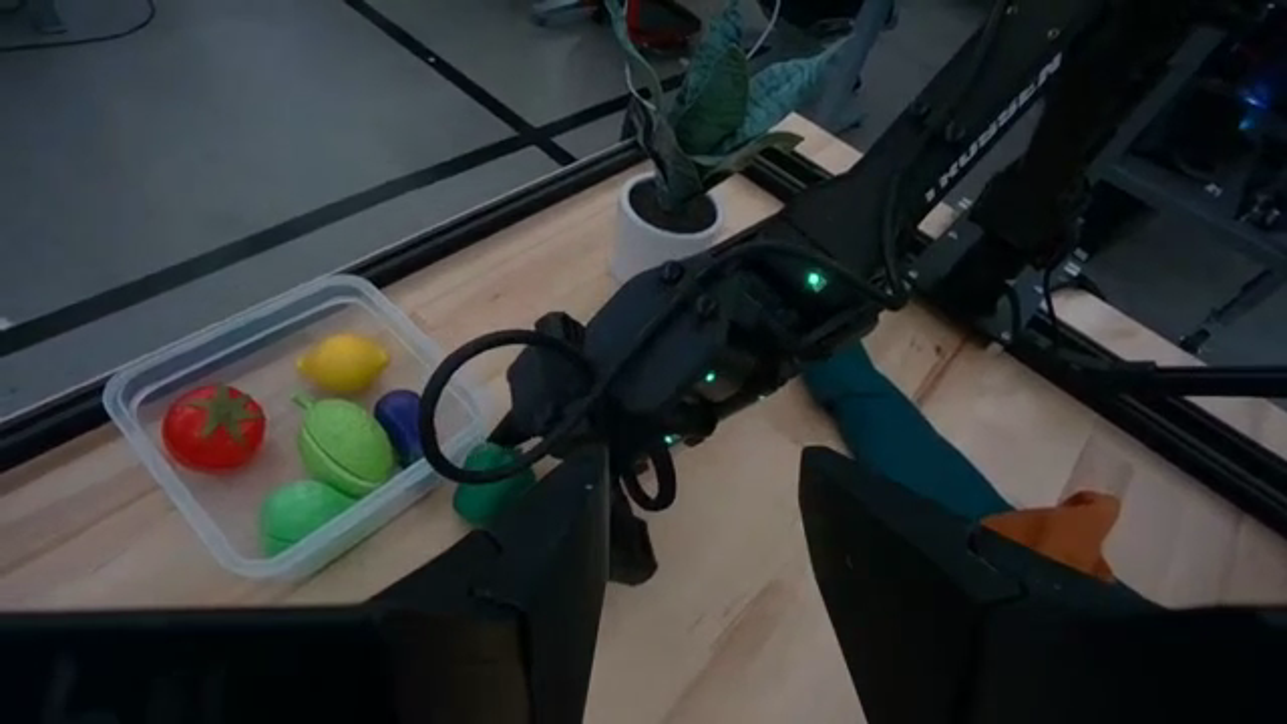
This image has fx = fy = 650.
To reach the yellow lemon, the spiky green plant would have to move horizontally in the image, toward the left.
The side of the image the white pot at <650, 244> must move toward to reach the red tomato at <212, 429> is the left.
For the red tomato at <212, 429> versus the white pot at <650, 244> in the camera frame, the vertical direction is down.
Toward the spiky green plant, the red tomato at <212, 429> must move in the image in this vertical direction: up.
